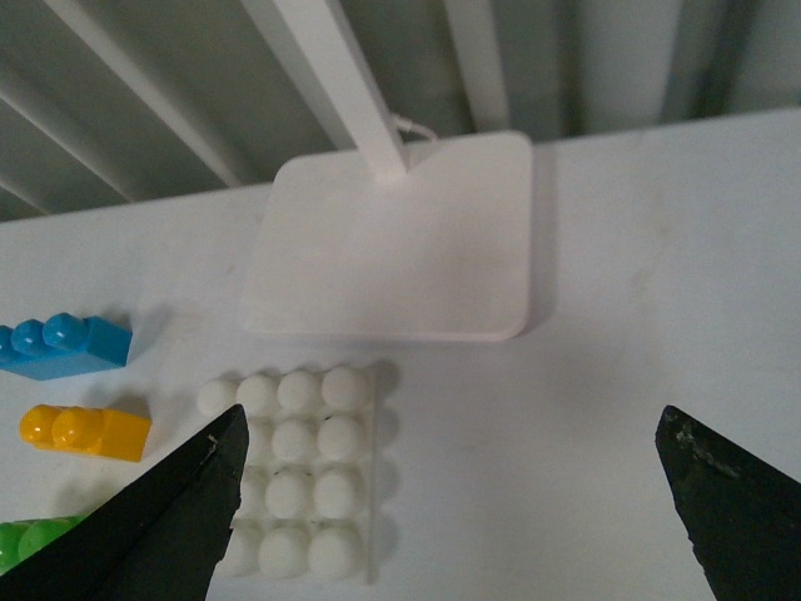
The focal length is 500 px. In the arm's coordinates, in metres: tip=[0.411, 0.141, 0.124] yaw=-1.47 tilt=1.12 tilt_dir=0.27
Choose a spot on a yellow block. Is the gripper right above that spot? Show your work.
Yellow block: at (104, 432)
Where the gripper would land: (538, 547)
Error right in the picture ~ -0.291 m
Error up in the picture ~ 0.080 m
Picture right, in the arm's axes = (cos(yaw), sin(yaw)) = (cos(-1.47), sin(-1.47)) = (0.101, -0.995)
Picture up, in the arm's axes = (-sin(yaw), cos(yaw)) = (0.995, 0.101)
Move = error right * picture right + error up * picture up = -0.291 * (0.101, -0.995) + 0.080 * (0.995, 0.101) = (0.050, 0.298) m
New position = tip + move = (0.411, 0.141) + (0.050, 0.298) = (0.461, 0.439) m
Distance to move = sqrt(0.050**2 + 0.298**2) = 0.302 m
Lined up (within 0.02 m)? 0.302 >= 0.02, so no
